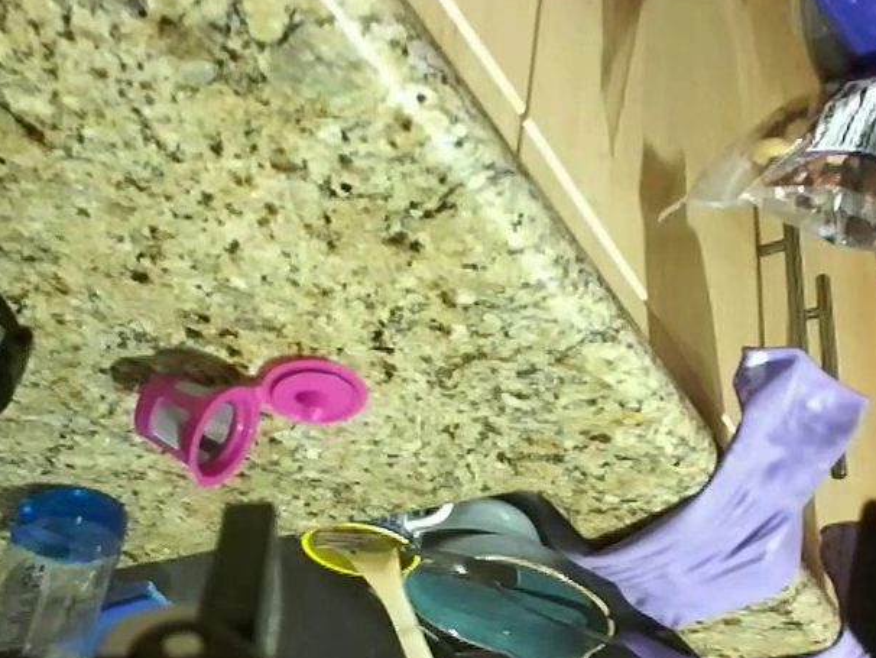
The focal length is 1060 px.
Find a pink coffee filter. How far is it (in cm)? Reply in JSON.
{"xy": [190, 423], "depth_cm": 49.8}
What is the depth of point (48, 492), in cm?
67.2
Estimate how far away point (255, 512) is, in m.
0.147
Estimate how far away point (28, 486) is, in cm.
67.4
